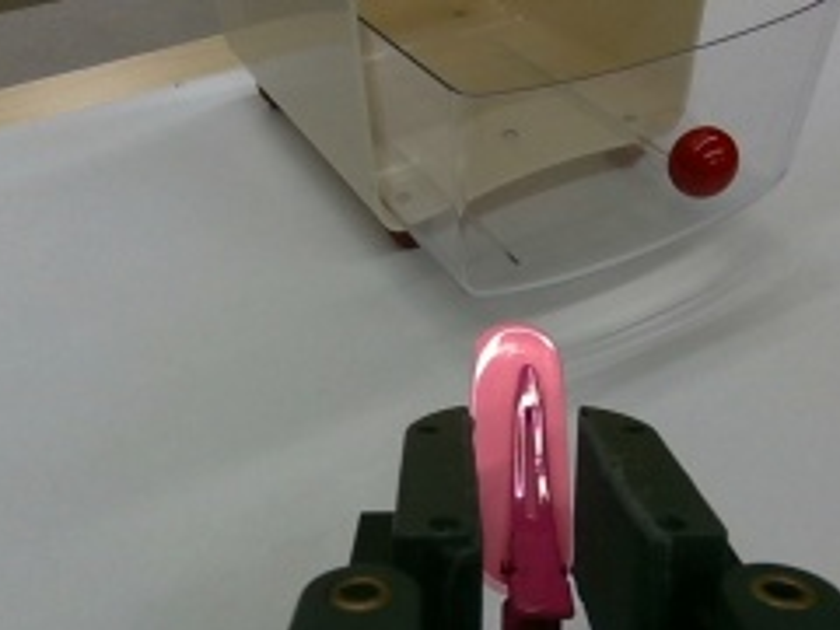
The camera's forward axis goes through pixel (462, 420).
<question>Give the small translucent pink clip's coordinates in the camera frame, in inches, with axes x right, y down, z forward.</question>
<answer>0.3, 0.2, 4.3</answer>
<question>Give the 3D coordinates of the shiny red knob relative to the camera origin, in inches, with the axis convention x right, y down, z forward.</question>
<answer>2.4, -2.6, 7.4</answer>
